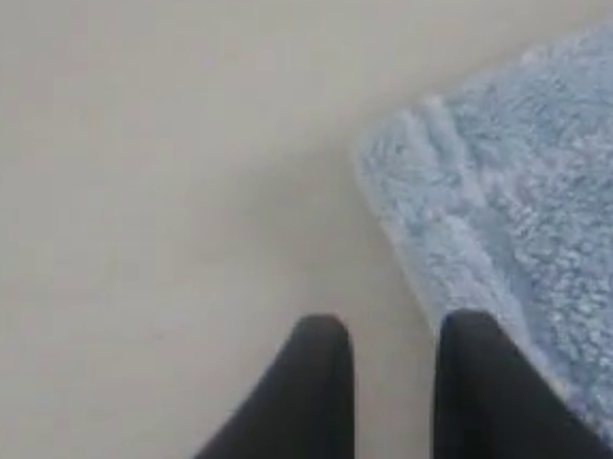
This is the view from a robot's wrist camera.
How much farther from the viewer is the surface at (391,383) than the surface at (312,434), in cm?
It's 11.7 centimetres farther away.

Please give distance of the surface at (54,90) from the tabletop at (35,16). (Unit: cm)
Roughly 1.8 centimetres.

Let me check the distance from the surface at (396,216) to the surface at (515,173). (Unit: cm)
They're about 2.5 centimetres apart.

Depth estimate for the tabletop at (35,16), please. (Unit: cm)
Roughly 23.1 centimetres from the viewpoint.

